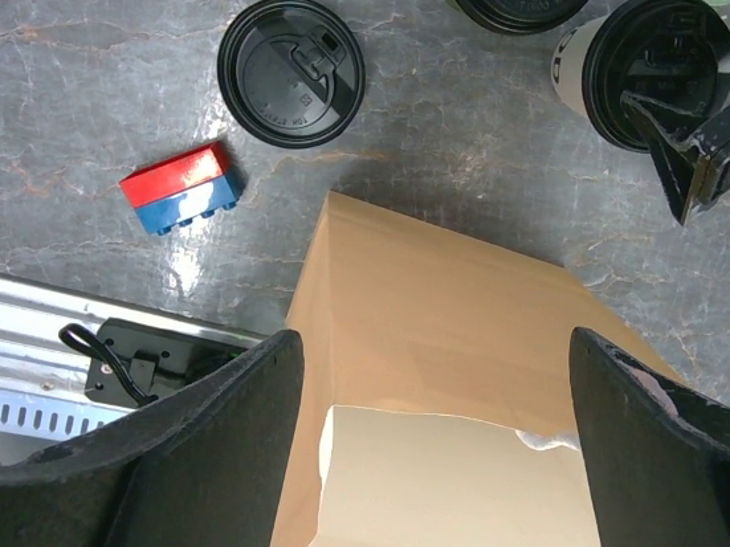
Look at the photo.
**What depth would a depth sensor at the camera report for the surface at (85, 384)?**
That's 18.5 in.

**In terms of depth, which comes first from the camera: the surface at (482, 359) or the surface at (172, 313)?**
The surface at (482, 359), I think.

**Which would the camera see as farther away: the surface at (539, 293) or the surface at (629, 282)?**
It's the surface at (629, 282).

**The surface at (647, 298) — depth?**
I'd say 19.3 in.

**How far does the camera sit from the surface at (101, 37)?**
Its depth is about 15.3 in.

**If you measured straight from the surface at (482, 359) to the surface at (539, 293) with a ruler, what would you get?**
Estimated: 5.6 in.

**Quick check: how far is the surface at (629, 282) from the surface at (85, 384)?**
About 17.9 in, straight-line.

